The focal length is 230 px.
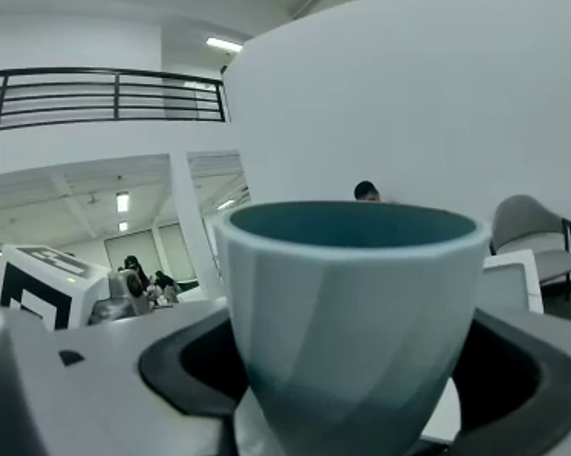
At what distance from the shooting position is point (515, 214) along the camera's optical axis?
3.238 feet

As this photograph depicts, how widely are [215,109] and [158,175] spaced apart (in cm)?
129.4

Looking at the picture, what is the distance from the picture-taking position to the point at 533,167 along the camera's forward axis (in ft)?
2.808

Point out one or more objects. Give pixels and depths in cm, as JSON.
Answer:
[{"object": "teal cup", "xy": [354, 308], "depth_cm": 5.1}]

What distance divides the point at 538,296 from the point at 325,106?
81.34 inches

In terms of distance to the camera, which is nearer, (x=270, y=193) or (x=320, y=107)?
(x=320, y=107)

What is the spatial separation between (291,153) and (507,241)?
2.106m

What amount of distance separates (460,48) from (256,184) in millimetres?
2638

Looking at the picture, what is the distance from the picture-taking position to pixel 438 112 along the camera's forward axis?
1217 mm

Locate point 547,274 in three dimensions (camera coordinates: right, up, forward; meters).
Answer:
(1.208, -0.294, 0.672)

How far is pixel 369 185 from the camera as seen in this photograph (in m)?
1.609

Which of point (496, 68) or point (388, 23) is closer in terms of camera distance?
point (496, 68)

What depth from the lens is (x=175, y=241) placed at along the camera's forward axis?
7.927 metres

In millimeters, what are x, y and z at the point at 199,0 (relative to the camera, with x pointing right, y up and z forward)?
(-1914, 4049, 3174)

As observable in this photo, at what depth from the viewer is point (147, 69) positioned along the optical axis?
291.9 centimetres

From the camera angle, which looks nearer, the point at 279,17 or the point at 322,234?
the point at 322,234

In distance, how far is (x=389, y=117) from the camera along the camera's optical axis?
150.0 cm

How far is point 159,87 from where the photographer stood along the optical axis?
291.4 cm
